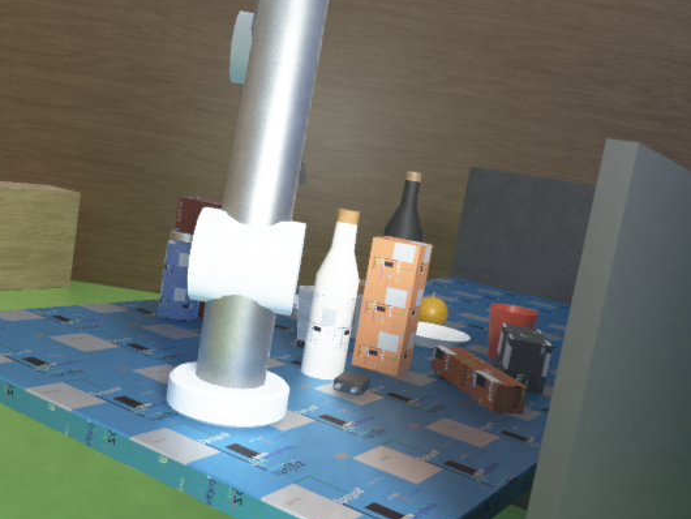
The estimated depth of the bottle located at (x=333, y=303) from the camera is 1.044 m.
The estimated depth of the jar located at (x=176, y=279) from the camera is 1.231 m.
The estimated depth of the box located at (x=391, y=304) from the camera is 1.132 m.
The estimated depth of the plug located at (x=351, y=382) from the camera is 1.007 m.
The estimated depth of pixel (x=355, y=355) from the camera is 1.157 m.
